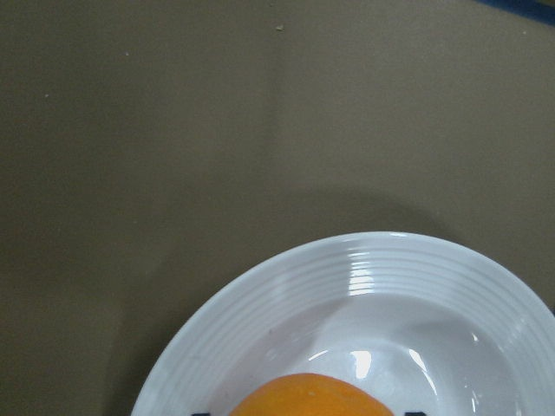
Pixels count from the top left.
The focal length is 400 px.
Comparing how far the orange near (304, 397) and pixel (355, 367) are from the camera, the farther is pixel (355, 367).
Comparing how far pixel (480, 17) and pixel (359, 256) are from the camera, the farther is pixel (480, 17).
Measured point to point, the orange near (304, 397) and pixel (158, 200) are 112 mm apart.
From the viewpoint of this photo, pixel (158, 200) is 196 mm away.
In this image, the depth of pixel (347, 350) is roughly 203 mm.
